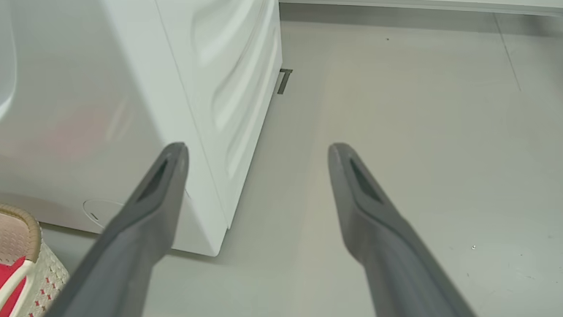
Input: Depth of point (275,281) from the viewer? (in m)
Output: Roughly 0.472m from the viewpoint.
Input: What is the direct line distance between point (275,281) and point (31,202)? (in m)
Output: About 0.336m.
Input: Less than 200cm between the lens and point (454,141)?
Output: yes
